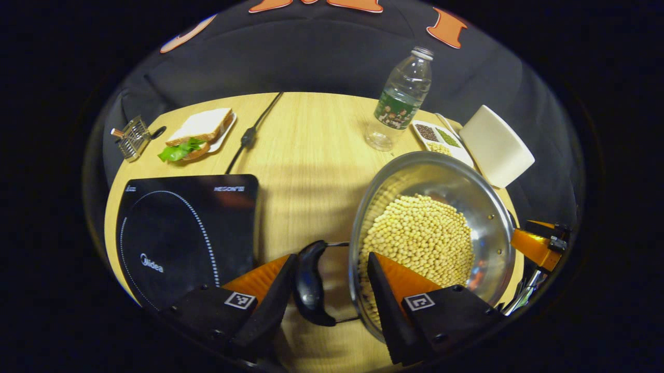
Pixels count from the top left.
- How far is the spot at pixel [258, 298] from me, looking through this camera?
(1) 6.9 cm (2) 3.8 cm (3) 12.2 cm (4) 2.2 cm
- (1)
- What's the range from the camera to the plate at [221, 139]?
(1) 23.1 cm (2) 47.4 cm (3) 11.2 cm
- (1)
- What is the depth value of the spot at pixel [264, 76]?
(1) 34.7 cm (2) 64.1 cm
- (1)
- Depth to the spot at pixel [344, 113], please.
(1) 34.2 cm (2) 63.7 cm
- (1)
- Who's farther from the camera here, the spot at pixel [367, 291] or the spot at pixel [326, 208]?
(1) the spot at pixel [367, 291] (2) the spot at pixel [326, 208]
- (2)
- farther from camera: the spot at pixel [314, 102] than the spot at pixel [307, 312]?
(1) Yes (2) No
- (1)
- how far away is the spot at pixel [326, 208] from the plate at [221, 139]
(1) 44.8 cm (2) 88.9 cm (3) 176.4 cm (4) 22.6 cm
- (4)
